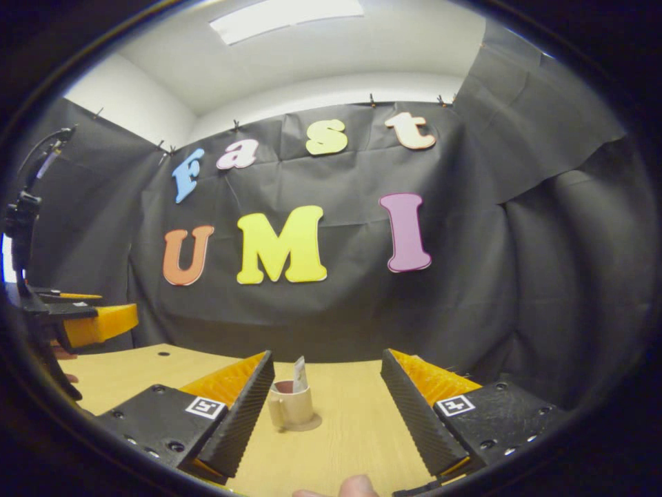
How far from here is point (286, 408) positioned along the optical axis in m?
0.298

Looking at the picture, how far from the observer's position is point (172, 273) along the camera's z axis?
869 mm

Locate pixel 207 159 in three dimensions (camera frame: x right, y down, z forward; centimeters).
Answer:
(-75.6, -62.6, 110.2)

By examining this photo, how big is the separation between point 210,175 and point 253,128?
432mm

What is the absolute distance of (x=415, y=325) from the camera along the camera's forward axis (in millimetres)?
714

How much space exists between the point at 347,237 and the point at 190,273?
2.368 feet

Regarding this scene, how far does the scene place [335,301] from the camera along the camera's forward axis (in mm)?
753

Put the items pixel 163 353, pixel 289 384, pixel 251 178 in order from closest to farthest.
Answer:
pixel 289 384 < pixel 163 353 < pixel 251 178

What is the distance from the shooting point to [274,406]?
291 mm

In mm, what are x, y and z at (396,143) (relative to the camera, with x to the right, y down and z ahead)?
(312, -564, 909)

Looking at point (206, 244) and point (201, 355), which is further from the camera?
point (206, 244)

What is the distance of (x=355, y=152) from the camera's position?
946 millimetres

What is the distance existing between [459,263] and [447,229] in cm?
15.2

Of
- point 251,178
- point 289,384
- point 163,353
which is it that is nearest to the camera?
point 289,384

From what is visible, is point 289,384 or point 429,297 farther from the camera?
point 429,297

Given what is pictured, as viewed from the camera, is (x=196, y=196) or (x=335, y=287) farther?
(x=196, y=196)

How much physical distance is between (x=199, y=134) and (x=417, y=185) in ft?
7.297

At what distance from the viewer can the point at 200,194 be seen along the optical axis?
101.3 cm

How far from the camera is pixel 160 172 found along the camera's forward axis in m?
1.110

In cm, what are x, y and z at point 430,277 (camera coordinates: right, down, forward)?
(35.6, 11.4, 72.8)

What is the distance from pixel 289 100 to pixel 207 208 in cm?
155.2

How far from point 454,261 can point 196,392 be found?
839mm

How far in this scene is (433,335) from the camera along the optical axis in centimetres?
69.3
